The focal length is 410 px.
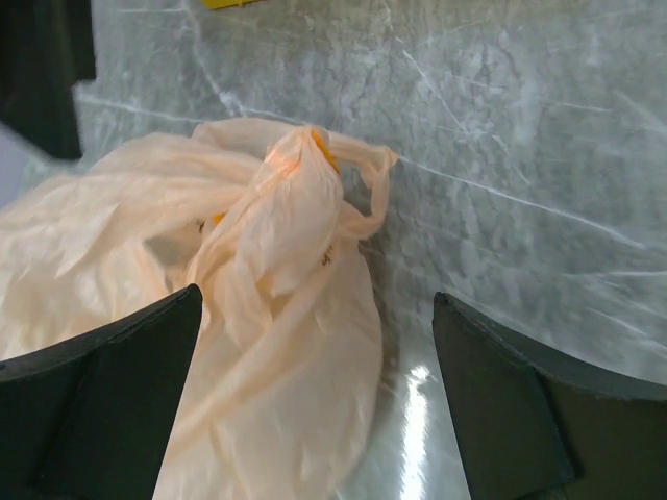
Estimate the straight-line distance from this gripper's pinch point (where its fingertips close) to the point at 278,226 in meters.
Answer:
0.057

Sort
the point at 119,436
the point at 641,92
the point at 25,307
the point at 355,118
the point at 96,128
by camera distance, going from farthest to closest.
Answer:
the point at 96,128, the point at 355,118, the point at 641,92, the point at 25,307, the point at 119,436

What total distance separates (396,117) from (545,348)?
0.263 m

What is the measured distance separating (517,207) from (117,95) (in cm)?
42.0

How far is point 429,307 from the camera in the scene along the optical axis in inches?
11.33

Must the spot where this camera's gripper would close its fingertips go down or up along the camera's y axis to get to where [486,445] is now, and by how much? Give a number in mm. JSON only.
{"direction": "down", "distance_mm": 29}

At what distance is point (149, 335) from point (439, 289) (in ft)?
0.715

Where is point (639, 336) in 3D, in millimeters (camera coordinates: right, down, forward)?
(185, 51, 243)

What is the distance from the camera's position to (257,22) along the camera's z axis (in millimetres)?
392

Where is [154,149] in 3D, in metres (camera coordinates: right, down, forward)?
(-0.110, -0.064, 0.252)

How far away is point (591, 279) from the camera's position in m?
0.257

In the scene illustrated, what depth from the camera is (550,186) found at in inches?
10.85

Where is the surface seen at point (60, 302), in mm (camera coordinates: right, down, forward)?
(-145, 27, 217)

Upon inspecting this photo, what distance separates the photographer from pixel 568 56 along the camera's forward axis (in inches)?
11.33

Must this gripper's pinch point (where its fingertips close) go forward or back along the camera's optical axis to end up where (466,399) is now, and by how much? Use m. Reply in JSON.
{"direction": "back", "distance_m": 0.036}

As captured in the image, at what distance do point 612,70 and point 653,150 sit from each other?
6.4cm

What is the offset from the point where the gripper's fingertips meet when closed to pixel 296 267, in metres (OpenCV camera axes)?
(-0.013, -0.010, 0.063)

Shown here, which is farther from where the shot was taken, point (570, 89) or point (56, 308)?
point (570, 89)

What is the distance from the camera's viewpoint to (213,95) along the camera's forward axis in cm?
39.3

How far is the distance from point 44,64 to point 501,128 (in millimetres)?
272

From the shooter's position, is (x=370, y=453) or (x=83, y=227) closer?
(x=83, y=227)

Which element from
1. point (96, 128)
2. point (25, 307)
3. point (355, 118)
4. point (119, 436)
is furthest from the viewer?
point (96, 128)

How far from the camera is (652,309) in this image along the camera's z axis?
24.4cm

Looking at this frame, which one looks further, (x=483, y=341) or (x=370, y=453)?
(x=370, y=453)

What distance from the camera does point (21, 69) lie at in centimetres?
15.0

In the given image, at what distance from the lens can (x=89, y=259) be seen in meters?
0.216

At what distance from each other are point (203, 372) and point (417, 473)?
15.6 cm
